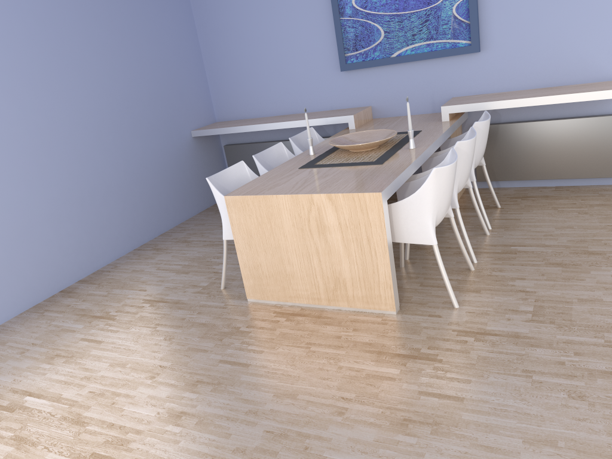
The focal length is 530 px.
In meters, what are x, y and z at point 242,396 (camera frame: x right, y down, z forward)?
(-0.30, 0.79, 2.49)

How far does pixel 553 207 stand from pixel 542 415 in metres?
2.44

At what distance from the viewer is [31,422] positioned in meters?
2.57

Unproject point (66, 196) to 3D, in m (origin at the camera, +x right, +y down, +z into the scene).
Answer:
(-1.90, -0.26, 4.20)

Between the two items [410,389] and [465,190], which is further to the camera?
[465,190]

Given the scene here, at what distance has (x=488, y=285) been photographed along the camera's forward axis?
310 centimetres

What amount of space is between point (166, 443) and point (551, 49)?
396cm

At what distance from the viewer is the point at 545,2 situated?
4098 mm

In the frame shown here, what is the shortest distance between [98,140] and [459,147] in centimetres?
297

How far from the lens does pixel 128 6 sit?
474 centimetres

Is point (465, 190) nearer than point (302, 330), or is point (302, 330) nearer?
point (302, 330)

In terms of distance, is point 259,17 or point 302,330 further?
point 259,17

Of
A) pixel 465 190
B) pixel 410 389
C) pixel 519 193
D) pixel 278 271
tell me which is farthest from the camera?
pixel 465 190

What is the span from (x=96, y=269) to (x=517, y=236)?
3345 millimetres

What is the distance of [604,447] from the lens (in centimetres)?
187

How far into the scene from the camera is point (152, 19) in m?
5.00

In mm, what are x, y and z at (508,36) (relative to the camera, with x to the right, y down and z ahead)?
(1644, -1567, 4295)

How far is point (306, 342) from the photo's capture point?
285 centimetres

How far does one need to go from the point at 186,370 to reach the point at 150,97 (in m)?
3.08

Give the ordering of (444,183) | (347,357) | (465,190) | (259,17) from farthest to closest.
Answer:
(259,17)
(465,190)
(444,183)
(347,357)

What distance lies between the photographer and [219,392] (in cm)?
255

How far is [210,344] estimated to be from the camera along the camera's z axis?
300 centimetres

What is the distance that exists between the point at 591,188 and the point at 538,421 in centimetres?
294
